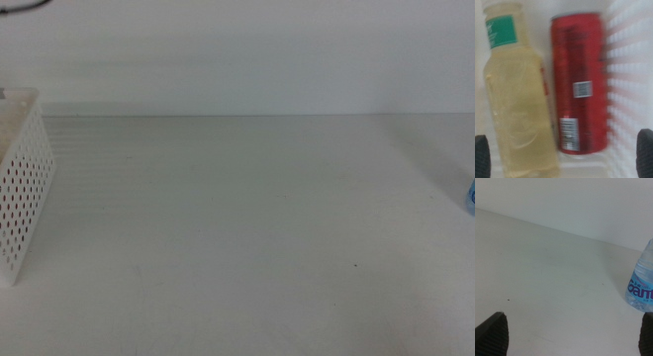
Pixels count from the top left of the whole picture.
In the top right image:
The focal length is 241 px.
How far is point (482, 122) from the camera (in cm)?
28.6
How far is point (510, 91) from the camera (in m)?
0.219
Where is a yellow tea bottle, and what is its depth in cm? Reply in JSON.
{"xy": [520, 110], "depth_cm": 22.1}
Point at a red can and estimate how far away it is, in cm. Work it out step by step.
Pixel: (580, 80)
Edges: (554, 86), (606, 82)
Size in pixels = √((606 - 554)² + (86 - 82)²) = 52 px
Actual size ≈ 5.3 cm
Depth = focal length · actual size / size in pixels = 241 · 5.3 / 52 = 24.6 cm
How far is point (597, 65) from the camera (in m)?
0.234
